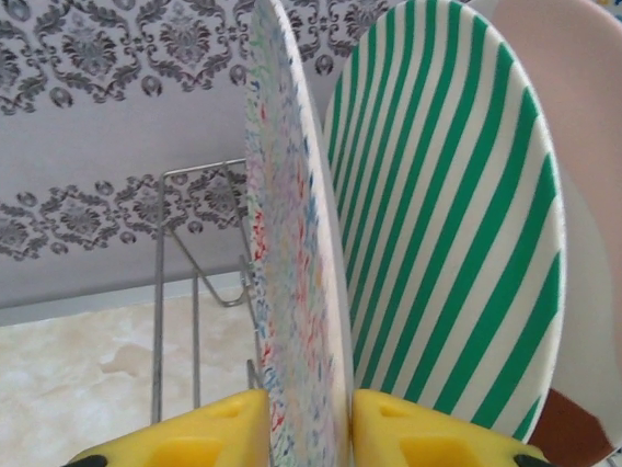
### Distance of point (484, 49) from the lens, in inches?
6.0 in.

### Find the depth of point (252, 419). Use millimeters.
75 mm.

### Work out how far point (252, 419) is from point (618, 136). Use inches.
6.2 in.

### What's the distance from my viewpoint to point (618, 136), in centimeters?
15.2 cm.

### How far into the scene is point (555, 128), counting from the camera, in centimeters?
17.9 cm.

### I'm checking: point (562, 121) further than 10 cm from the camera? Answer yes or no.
Yes.

